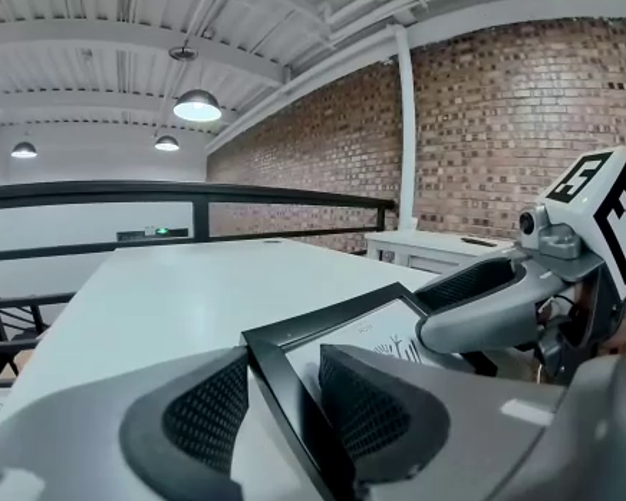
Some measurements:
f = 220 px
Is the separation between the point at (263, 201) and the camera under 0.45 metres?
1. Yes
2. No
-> 2. No
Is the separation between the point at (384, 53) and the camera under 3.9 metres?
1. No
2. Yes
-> 2. Yes
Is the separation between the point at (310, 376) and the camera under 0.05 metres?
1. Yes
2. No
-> 2. No
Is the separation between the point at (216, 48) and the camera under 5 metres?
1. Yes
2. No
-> 1. Yes
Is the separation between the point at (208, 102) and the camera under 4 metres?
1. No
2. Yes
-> 2. Yes
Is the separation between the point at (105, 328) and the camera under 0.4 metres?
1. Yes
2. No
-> 1. Yes
